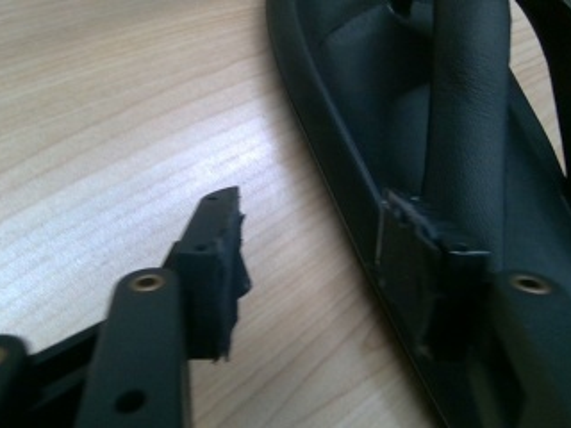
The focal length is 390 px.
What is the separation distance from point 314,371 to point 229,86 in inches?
4.66

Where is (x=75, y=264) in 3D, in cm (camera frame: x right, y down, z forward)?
(-6.9, 1.7, 12.5)

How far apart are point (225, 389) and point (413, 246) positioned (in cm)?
8.2

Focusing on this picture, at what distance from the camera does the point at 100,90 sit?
145mm

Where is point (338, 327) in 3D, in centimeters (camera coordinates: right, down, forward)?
(2.0, 4.3, 14.7)

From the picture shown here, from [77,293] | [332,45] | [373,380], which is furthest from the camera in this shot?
[332,45]

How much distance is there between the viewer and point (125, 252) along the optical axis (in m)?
0.131

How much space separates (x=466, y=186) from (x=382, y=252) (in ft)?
0.138

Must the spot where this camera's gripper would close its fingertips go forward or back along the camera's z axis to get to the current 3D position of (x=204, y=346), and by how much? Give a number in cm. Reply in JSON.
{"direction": "back", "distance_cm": 3.5}

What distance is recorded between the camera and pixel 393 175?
0.154 metres

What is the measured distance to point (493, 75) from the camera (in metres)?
0.127

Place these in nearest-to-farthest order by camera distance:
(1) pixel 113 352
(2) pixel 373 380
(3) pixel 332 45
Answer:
(1) pixel 113 352
(2) pixel 373 380
(3) pixel 332 45

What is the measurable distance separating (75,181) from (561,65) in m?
0.208

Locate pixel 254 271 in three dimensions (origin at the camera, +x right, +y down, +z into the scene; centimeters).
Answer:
(-1.2, 2.1, 14.3)

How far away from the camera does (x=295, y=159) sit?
0.533 ft

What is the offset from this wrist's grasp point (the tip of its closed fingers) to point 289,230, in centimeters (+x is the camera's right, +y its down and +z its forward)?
(-0.5, 0.5, 4.0)

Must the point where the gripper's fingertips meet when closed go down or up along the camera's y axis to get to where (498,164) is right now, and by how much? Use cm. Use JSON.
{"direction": "up", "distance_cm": 1.8}

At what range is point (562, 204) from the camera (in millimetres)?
173

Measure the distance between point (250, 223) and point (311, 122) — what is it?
0.155ft

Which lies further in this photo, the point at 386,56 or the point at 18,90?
the point at 386,56

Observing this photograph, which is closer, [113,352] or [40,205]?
[113,352]

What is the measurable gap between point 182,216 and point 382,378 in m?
0.096

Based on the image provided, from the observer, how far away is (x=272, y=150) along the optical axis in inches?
6.31

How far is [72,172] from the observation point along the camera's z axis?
0.436 ft

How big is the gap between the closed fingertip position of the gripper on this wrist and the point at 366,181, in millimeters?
40

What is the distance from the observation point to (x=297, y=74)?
158 mm

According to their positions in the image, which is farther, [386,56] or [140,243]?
[386,56]
